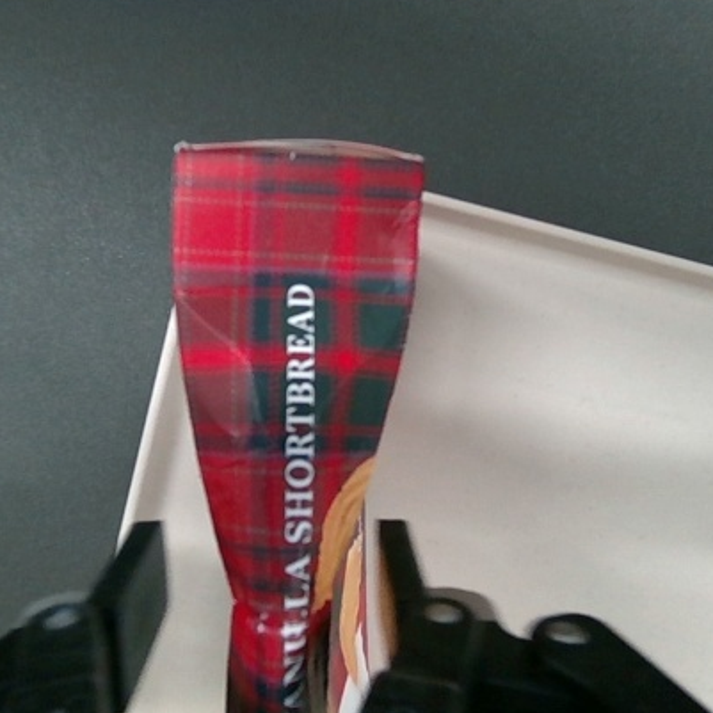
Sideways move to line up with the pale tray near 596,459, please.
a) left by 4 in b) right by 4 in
b)
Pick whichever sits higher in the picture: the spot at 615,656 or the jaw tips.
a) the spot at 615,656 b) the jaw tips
b)
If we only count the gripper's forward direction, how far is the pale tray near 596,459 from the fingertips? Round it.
2 in
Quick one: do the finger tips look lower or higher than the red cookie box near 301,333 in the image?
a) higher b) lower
b)
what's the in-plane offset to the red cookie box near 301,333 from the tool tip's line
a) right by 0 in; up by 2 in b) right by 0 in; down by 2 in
a)
